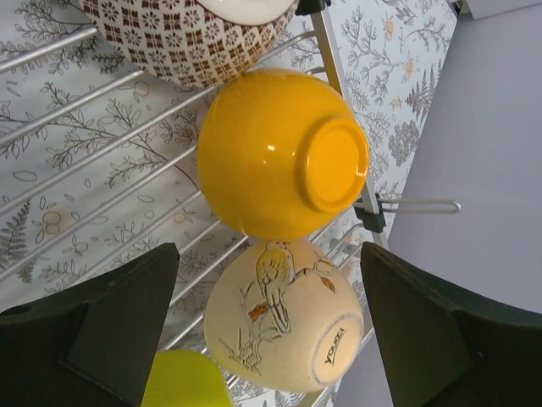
Q: Considering the rack at (323, 31) and the beige bowl at (283, 324), which is farther from the gripper's fingertip position?
A: rack
Q: If the gripper moved straight forward, would it pass the yellow-orange bowl at (283, 147) at a distance of more than 0.04 meters?
A: Nope
